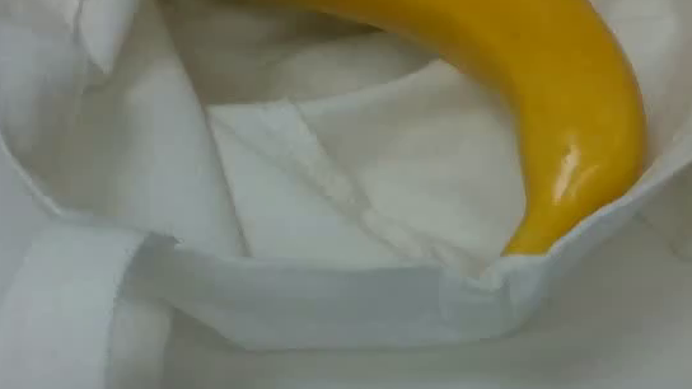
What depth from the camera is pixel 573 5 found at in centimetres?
31.1

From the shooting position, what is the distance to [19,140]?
270 millimetres

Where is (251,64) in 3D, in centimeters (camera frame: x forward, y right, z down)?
(38.5, -3.2, -4.4)

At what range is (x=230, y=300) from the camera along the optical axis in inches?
10.36

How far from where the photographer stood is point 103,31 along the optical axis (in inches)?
11.65

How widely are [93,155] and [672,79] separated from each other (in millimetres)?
172

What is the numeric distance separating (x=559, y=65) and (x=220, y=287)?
109 millimetres

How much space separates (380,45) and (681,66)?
3.79 inches

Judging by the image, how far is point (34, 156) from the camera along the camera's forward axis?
0.902 feet

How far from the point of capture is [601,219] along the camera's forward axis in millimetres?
260

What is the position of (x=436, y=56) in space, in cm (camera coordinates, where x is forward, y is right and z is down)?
(37.5, 3.0, -4.5)

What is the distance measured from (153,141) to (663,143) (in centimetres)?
13.8

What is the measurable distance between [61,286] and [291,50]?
0.591 ft

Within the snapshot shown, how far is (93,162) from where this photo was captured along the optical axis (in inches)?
11.78

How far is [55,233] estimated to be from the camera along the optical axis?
0.791 ft

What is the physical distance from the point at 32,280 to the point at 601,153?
0.14 metres

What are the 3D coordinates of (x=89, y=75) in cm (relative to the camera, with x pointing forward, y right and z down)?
(29.4, -6.6, -3.1)

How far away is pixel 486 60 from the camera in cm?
31.6
